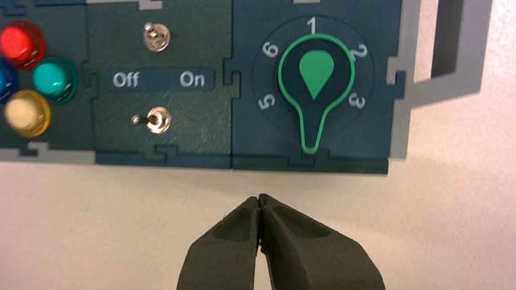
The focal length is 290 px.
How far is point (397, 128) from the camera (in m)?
0.17
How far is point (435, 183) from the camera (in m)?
0.26
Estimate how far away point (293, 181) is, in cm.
27.4
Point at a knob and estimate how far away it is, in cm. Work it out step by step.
Location: (315, 83)
Opposite edges: (277, 70), (338, 105)
Apparent size = sqrt((338 - 277)**2 + (105 - 70)**2) = 70 px
Actual size ~ 3.8 cm
Depth = focal length * actual size / apparent size = 290 * 3.8 / 70 = 15.7 cm
